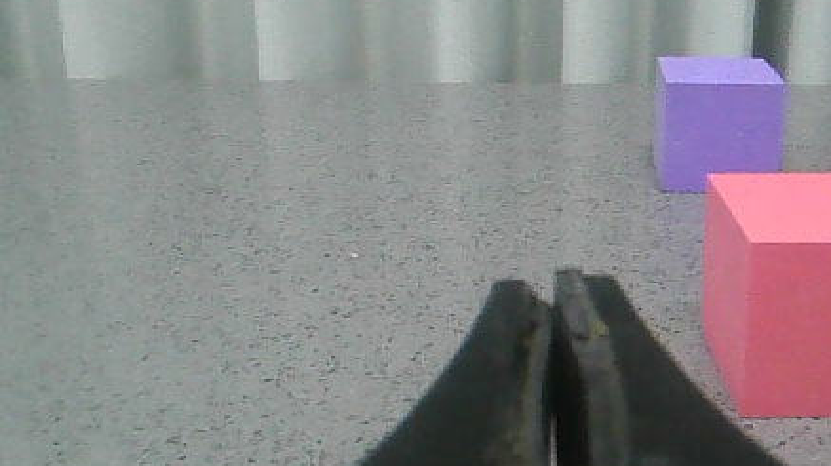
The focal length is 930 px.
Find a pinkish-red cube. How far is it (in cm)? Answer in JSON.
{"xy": [824, 269], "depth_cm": 28.2}
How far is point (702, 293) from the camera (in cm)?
34.4
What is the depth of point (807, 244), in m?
0.280
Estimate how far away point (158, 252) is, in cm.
41.3
